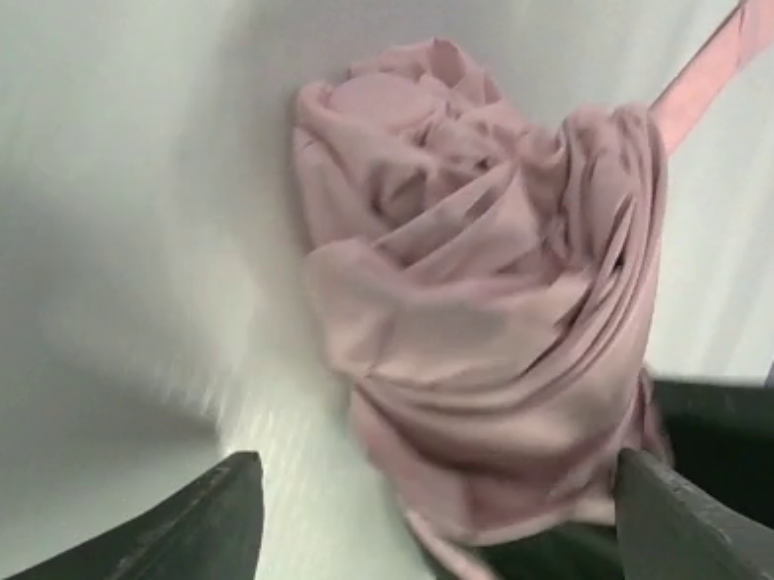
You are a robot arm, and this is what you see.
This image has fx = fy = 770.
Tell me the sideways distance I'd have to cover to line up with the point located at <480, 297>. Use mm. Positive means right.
8

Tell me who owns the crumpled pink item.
The photo can't show who owns it.

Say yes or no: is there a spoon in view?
No, there isn't.

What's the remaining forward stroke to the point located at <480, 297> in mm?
15

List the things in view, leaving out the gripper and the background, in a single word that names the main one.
Fabric

